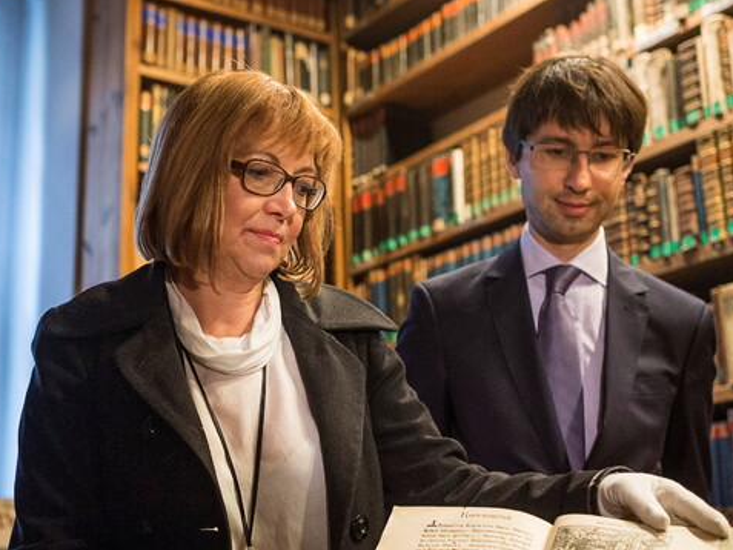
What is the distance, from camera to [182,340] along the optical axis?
1516mm

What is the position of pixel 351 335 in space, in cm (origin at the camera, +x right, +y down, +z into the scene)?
(-2, 9, 161)

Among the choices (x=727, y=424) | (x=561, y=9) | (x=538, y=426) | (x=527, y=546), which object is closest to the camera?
(x=527, y=546)

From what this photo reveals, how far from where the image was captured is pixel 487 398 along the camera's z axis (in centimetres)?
209

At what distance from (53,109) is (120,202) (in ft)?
2.67

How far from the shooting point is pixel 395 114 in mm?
4425

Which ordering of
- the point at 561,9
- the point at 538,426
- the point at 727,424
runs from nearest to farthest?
the point at 538,426
the point at 727,424
the point at 561,9

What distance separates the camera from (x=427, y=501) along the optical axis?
1526mm

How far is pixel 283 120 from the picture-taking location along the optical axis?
5.20 ft

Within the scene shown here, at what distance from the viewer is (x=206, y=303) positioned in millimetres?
1559

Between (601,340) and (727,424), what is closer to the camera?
(601,340)

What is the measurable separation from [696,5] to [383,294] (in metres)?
1.46

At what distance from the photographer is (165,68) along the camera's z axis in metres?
4.10

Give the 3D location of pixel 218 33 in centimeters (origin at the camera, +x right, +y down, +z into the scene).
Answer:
(-56, -92, 424)

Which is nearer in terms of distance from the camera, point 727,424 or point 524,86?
point 524,86

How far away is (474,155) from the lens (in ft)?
12.6

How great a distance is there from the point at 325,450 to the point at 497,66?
2973 mm

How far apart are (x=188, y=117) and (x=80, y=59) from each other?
2850mm

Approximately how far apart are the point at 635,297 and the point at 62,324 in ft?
3.87

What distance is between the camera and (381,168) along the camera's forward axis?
4.31 m

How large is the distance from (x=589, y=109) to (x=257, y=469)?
42.3 inches

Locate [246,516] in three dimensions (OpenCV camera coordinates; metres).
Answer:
(-0.15, 0.31, 1.41)

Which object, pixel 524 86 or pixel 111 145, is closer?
pixel 524 86
